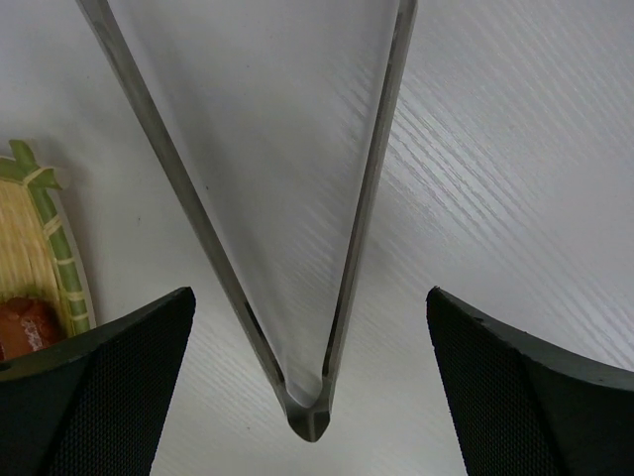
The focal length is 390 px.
Depth reading at the point at (x=163, y=438)? Round it. Answer: 0.21 m
Camera-to-point at (x=64, y=374) range? Round it. Answer: 0.07 m
What is the depth value of the point at (x=21, y=326)? Round it. Answer: 0.17 m
Would the point at (x=132, y=340) be farther from the viewpoint than the point at (x=255, y=302)? Answer: no
distance from camera to the point at (x=345, y=289)? Round it. Answer: 0.18 m
So is the point at (x=311, y=149) further from the camera than 0.4 m, would you say? Answer: no
So how far is the point at (x=21, y=326) from the point at (x=163, y=438)? Round it. Answer: 0.09 m
